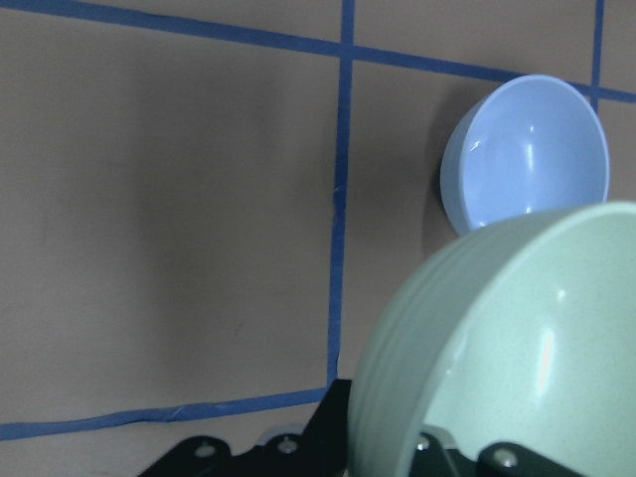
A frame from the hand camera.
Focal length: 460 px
Is it the case that point (139, 450) is closer to the camera than point (380, 165)?
yes

How far would I have to move to get from point (256, 392) to point (200, 428) in a straight line, in inches?
1.7 inches

Point (200, 428) is less than 20 inches from camera, true?
yes

Judge whether point (265, 237) lies more than 20 inches away from the camera.
no

What is the true 3D distance from point (601, 192) to point (139, 450), in inches?
14.5 inches

Check whether the distance from the camera to point (256, 392) exceeds 20 inches.
no

From this vantage point, how far off is point (255, 394), in inches?
12.4 inches

